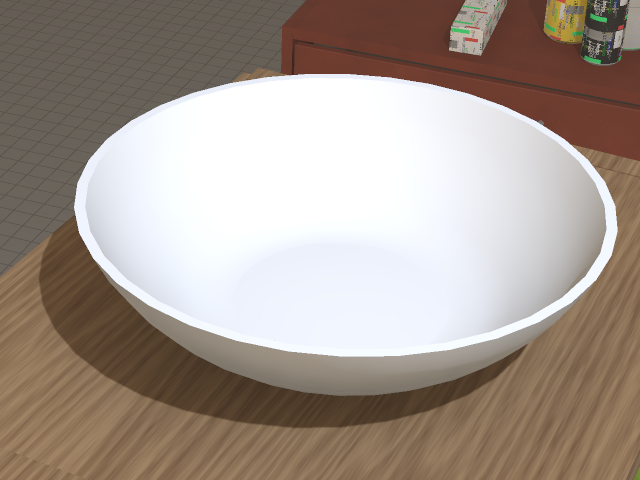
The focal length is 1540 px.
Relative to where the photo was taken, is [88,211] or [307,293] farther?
[307,293]

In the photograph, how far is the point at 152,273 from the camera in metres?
0.438

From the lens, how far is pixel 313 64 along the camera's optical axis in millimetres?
2062

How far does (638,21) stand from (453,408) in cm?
167.1

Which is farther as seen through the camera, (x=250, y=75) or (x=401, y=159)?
(x=250, y=75)

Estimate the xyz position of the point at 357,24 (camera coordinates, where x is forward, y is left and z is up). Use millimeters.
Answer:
(2076, -51, 291)

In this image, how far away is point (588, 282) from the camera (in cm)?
39.6

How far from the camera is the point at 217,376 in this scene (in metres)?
0.423

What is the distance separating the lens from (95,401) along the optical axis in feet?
1.353

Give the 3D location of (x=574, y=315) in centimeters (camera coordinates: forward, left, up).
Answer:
(45.4, -7.5, -2.2)

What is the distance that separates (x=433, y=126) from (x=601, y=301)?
77 millimetres

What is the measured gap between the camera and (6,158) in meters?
2.849

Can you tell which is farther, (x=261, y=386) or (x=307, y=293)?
(x=307, y=293)

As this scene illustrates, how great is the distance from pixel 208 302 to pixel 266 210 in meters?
0.047

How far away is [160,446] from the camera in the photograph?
39.8 centimetres

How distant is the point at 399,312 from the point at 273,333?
3.8 centimetres

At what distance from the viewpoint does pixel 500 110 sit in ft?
1.559
